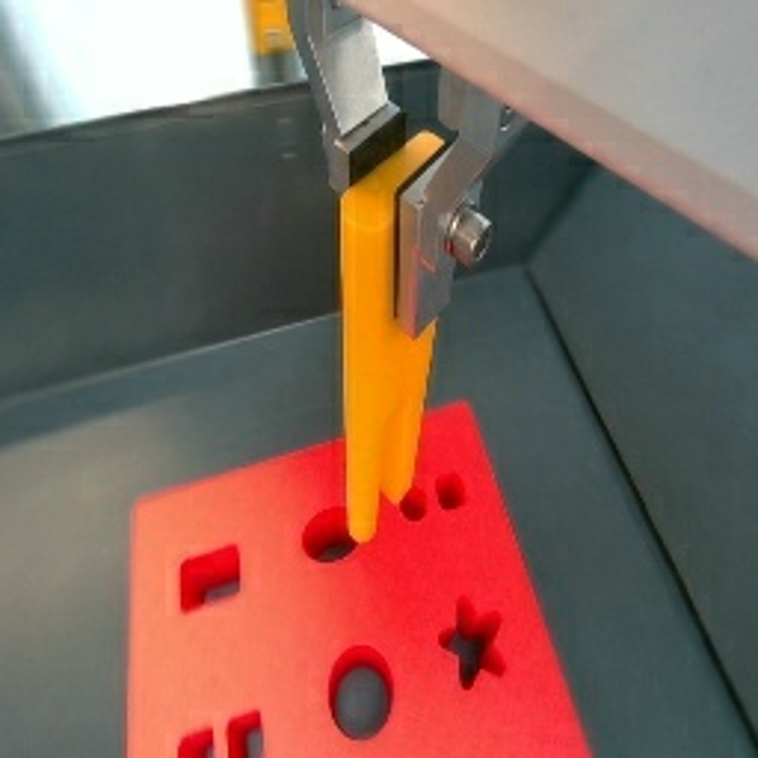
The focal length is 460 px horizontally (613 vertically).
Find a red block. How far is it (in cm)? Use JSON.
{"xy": [241, 629], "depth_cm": 26.0}
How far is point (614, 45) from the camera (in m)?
0.063
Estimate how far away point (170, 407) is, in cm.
38.1
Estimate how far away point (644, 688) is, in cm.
29.2
